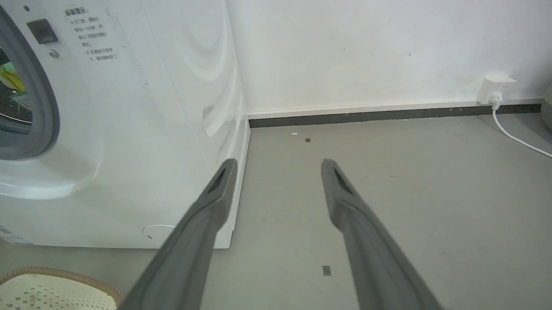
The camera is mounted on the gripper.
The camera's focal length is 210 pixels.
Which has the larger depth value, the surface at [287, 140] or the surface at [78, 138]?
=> The surface at [287, 140]
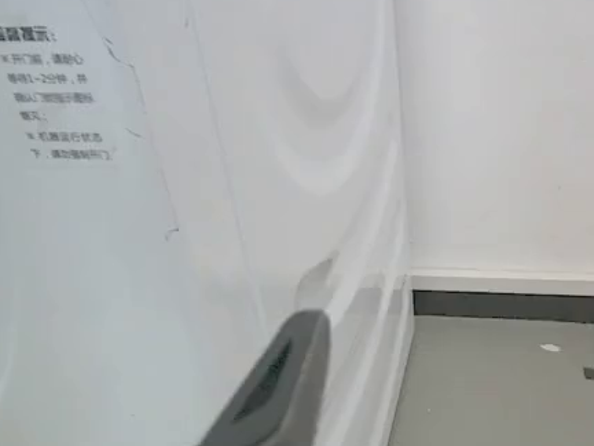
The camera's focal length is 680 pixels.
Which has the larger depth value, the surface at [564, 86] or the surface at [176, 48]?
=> The surface at [564, 86]
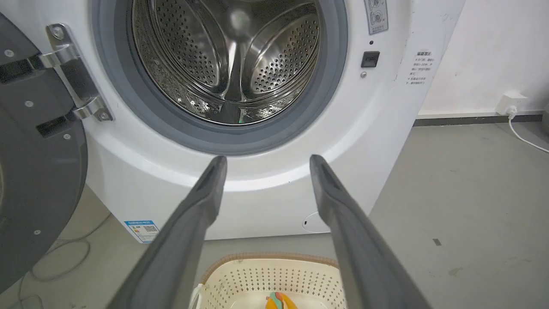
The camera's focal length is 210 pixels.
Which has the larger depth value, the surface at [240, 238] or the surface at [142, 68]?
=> The surface at [240, 238]
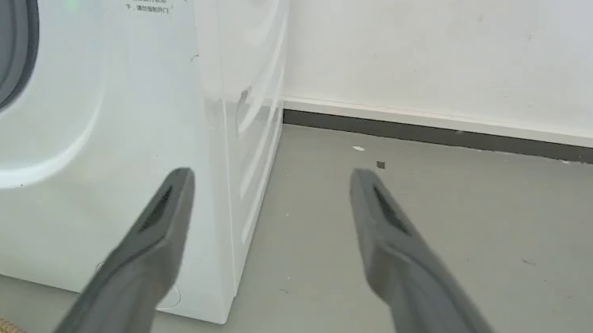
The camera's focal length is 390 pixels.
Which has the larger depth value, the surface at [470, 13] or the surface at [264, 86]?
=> The surface at [470, 13]
